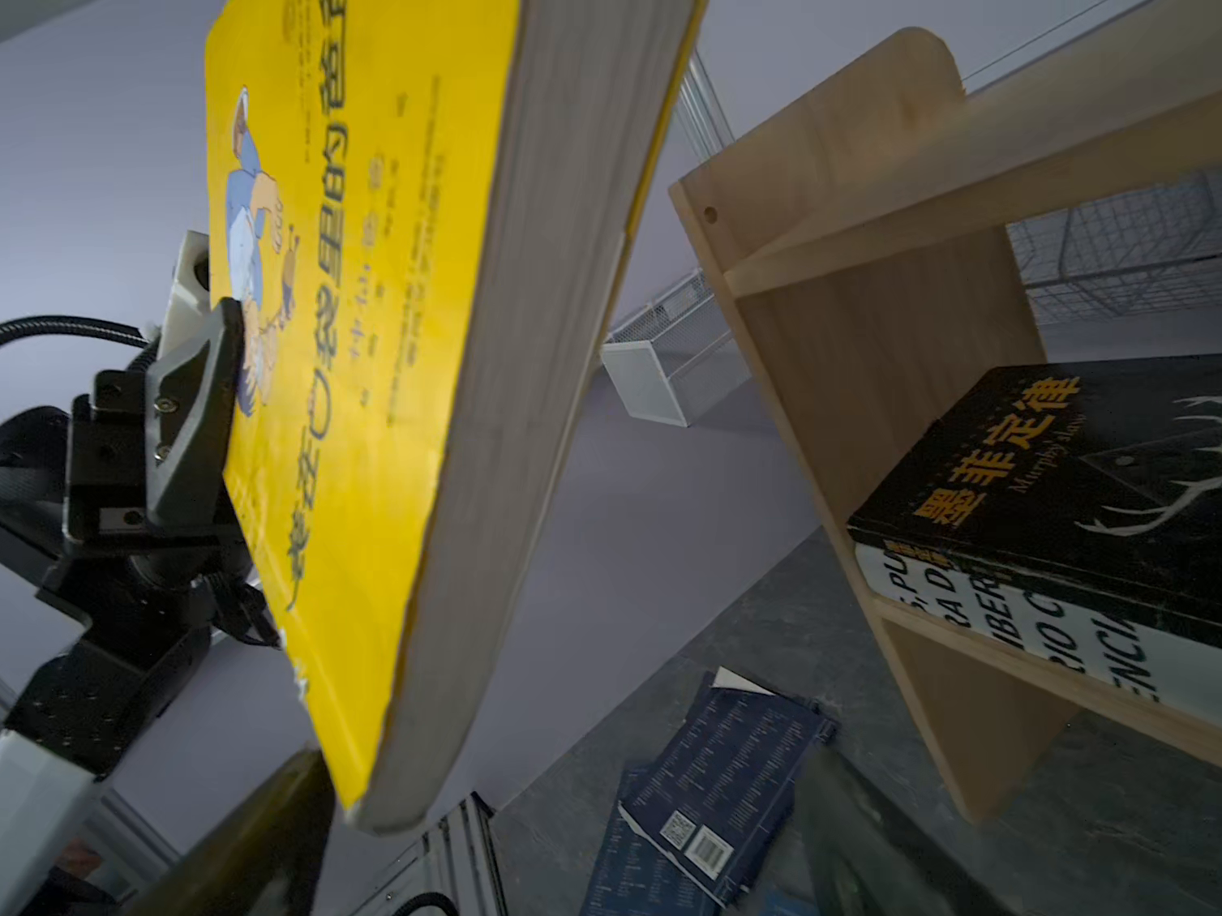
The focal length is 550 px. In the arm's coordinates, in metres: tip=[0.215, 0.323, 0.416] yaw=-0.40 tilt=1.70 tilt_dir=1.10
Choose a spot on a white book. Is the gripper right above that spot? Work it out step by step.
White book: pixel (1039, 622)
Going straight down, the gripper lands at: (556, 780)
Offset right in the picture: about 0.161 m
Offset up in the picture: about 0.145 m
Picture right, in the arm's axes = (cos(yaw), sin(yaw)) = (cos(-0.40), sin(-0.40)) = (0.921, -0.389)
Picture up, in the arm's axes = (-sin(yaw), cos(yaw)) = (0.389, 0.921)
Move = offset right * picture right + offset up * picture up = 0.161 * (0.921, -0.389) + 0.145 * (0.389, 0.921) = (0.205, 0.071) m
Target = tip + move = (0.215, 0.323) + (0.205, 0.071) = (0.420, 0.394) m
Length of the move = sqrt(0.205^2 + 0.071^2) = 0.217 m
Lined up (within 0.02 m)? 0.217 >= 0.02, so no
